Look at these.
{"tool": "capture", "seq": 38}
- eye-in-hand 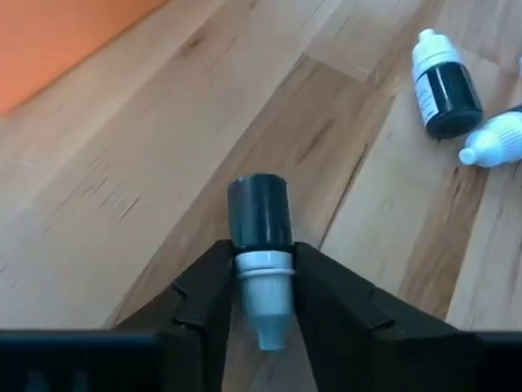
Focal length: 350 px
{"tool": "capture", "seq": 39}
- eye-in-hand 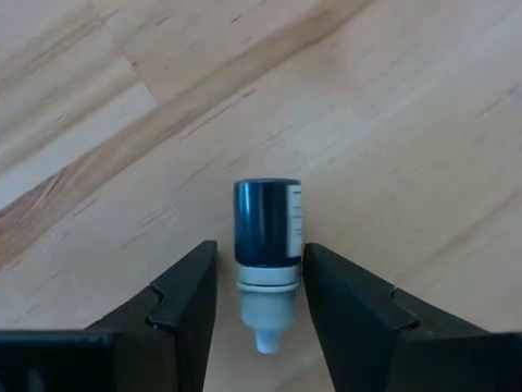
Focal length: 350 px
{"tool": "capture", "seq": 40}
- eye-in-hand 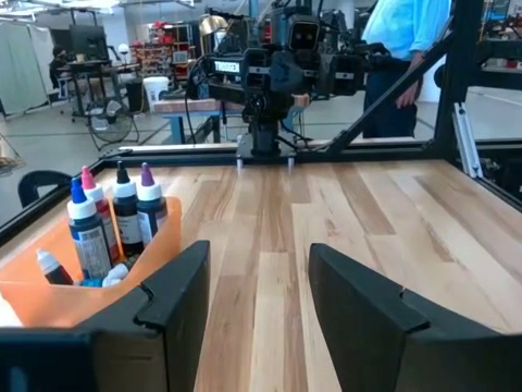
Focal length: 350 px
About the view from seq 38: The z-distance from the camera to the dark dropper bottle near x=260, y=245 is 0.10 m.
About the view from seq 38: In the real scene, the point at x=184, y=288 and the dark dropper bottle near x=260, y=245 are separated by 0.03 m, point to point.
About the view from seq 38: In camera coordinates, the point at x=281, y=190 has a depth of 0.11 m.
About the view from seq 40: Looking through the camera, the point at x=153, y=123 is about 4.23 m away.
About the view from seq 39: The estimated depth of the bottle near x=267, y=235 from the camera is 0.09 m.
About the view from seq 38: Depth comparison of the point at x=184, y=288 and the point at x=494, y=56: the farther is the point at x=494, y=56.
